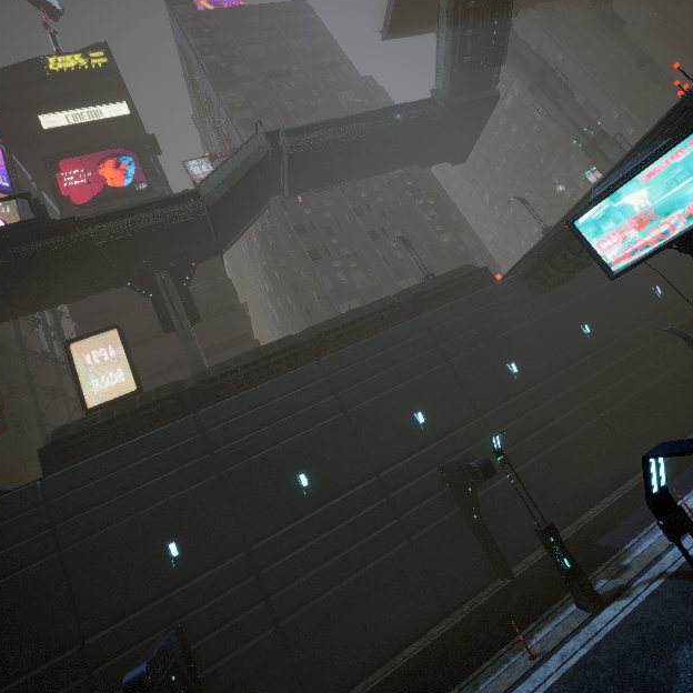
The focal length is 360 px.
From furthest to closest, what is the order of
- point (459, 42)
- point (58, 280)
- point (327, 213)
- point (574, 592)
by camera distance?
point (327, 213)
point (459, 42)
point (58, 280)
point (574, 592)

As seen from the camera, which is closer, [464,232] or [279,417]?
[279,417]

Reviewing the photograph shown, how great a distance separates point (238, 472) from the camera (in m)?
14.9

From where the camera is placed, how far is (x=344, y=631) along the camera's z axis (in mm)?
13588

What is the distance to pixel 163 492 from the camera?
14.2 metres

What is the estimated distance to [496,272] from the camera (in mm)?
35410

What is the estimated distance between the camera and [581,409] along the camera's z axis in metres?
18.4

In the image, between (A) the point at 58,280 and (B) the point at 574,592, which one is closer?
(B) the point at 574,592

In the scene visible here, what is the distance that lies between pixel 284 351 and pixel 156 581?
1048cm

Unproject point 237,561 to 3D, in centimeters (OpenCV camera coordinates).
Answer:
(-423, 832, 1374)

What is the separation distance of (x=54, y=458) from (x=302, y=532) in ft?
34.6

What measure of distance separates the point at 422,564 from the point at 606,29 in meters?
61.9

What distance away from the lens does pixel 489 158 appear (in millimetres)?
67215

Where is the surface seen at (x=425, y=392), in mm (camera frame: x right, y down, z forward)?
(3960, 2300, 17666)

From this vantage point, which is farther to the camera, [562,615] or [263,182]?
[263,182]

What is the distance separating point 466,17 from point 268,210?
2165 centimetres

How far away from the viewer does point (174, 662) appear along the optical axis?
1123 centimetres

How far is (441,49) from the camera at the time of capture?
83.2 feet

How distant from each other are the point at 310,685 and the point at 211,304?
25.0 meters

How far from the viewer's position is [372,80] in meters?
43.7

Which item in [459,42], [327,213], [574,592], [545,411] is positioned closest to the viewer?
[574,592]

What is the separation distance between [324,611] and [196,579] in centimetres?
504

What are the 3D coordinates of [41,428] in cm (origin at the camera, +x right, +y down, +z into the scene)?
(-2095, 562, 2449)
